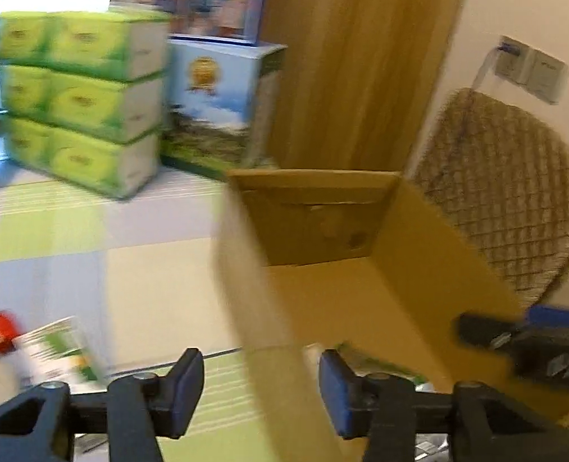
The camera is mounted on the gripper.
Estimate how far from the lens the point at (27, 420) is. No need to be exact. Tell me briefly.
8 centimeters.

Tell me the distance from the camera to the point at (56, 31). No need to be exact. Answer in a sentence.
I'd say 43 centimeters.

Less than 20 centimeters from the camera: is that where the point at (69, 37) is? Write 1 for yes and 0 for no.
0

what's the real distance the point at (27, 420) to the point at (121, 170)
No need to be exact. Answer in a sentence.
It's about 48 centimeters.

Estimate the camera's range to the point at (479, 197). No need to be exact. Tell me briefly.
79 centimeters or so.

